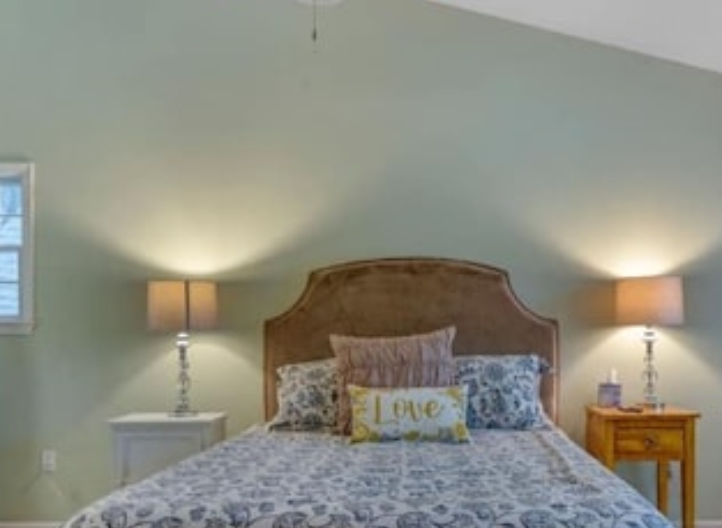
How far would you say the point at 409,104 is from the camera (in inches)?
174

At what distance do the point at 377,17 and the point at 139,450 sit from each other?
2726 millimetres

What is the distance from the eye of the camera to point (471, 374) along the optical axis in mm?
3613

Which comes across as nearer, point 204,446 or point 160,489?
point 160,489

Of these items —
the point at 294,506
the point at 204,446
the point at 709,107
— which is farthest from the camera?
the point at 709,107

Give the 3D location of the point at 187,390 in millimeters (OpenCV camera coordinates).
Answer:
(-987, 732, 4196)

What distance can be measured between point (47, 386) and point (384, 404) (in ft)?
7.27

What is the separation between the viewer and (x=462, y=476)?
2.20 m

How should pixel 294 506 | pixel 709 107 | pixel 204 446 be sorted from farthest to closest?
pixel 709 107 > pixel 204 446 > pixel 294 506

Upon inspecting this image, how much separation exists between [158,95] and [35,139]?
757 mm

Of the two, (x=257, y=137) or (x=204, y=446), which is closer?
(x=204, y=446)

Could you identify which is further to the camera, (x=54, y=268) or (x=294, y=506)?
(x=54, y=268)

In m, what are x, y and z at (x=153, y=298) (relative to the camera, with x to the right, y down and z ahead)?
(-1.10, 0.20, 3.97)

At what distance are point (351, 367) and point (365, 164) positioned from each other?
53.3 inches

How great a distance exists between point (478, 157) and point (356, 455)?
223 centimetres

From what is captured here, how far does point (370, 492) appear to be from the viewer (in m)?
1.95

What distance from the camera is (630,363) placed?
422 cm

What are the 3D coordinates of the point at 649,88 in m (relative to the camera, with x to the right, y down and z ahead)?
(1.61, -0.95, 4.40)

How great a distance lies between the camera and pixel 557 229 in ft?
14.2

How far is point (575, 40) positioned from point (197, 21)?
2.14 meters

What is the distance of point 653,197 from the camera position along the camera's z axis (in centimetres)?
433

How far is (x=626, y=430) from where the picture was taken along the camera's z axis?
3.73 meters

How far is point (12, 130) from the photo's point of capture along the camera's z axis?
4461 mm
